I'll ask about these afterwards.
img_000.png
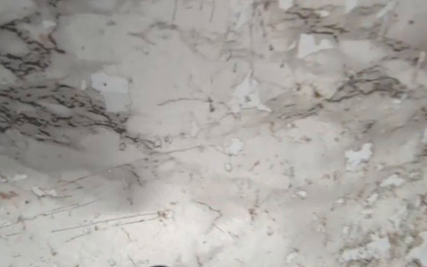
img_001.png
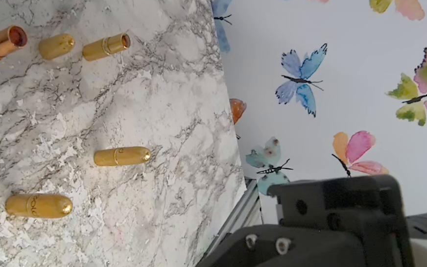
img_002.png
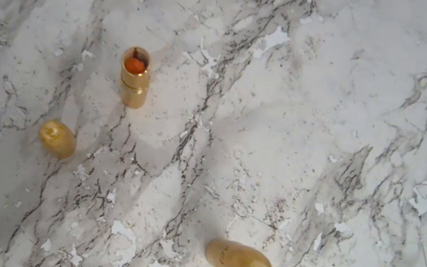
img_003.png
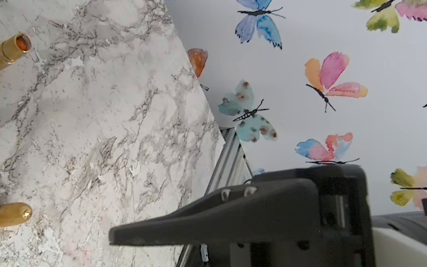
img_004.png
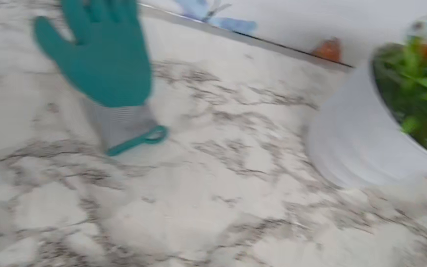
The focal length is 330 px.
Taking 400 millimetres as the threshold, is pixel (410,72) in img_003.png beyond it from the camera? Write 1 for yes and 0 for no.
1
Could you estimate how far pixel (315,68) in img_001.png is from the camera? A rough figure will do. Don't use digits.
seven hundred fifty-two millimetres
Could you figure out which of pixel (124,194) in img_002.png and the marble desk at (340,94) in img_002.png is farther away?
the marble desk at (340,94) in img_002.png
